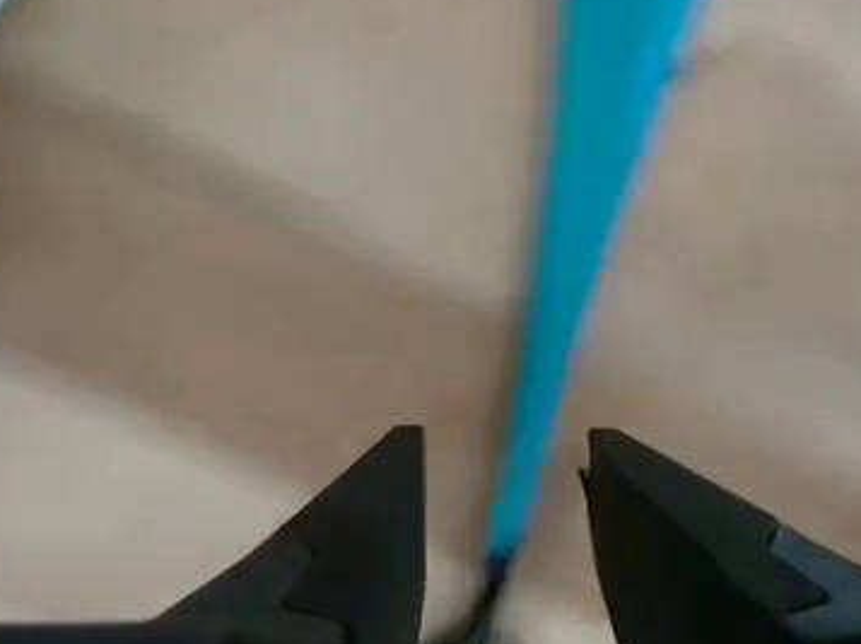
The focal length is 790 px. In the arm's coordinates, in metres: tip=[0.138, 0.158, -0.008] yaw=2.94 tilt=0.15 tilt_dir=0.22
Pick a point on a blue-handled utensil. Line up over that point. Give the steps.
Blue-handled utensil: pixel (623, 174)
Spot straight below the gripper: (519, 434)
Offset right in the picture ≈ 0.012 m
Offset up in the picture ≈ 0.038 m
Picture right, in the arm's axes = (cos(yaw), sin(yaw)) = (cos(2.94), sin(2.94)) = (-0.980, 0.200)
Picture up, in the arm's axes = (-sin(yaw), cos(yaw)) = (-0.200, -0.980)
Move = offset right × picture right + offset up × picture up = 0.012 × (-0.980, 0.200) + 0.038 × (-0.200, -0.980) = (-0.019, -0.035) m
New position = tip + move = (0.138, 0.158) + (-0.019, -0.035) = (0.119, 0.123) m
Length of the move = √((-0.019)² + (-0.035)²) = 0.040 m
Lined up before the move (within 0.02 m)? 0.040 ≥ 0.02, so no
